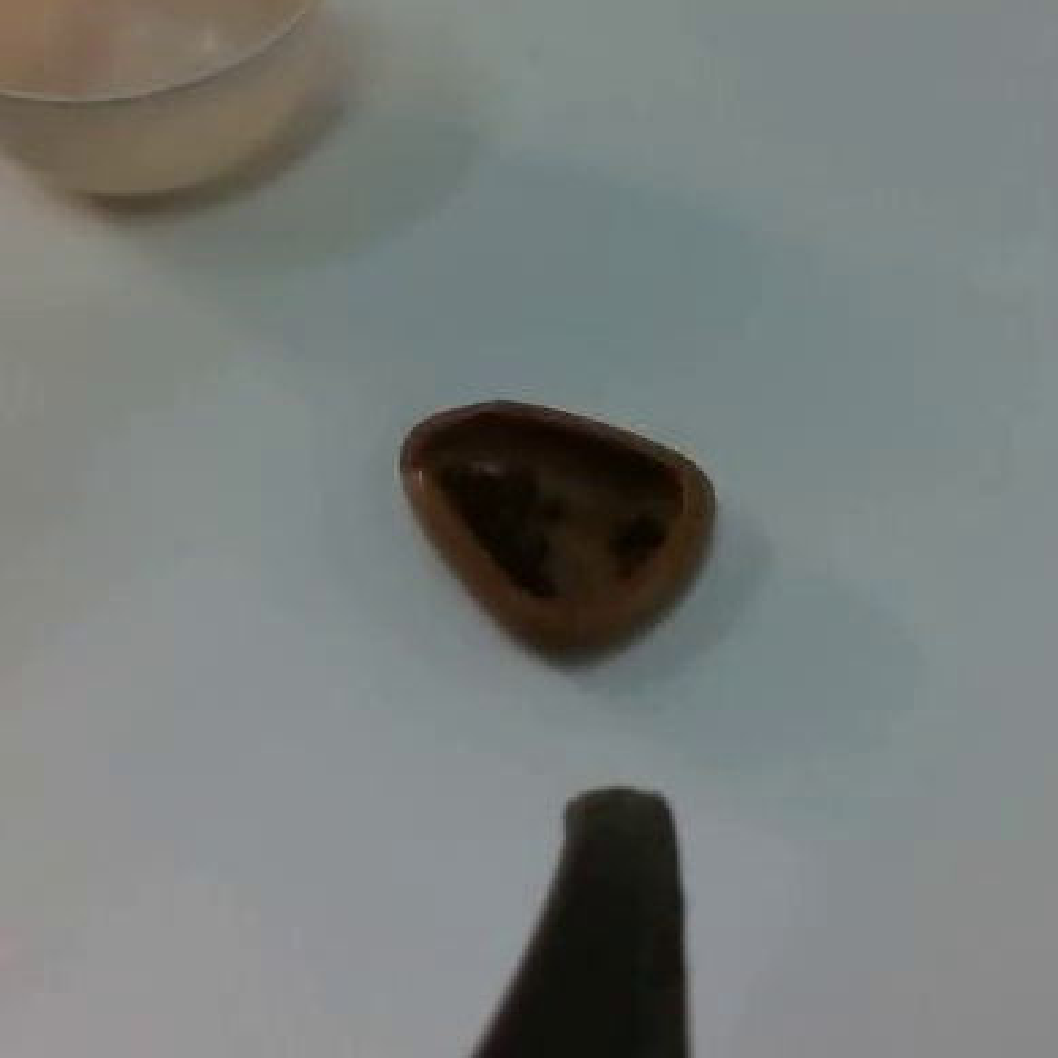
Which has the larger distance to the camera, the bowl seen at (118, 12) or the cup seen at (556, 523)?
bowl
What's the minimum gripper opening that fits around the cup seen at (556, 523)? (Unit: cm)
8.7
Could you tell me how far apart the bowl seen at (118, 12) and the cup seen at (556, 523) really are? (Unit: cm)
28.7
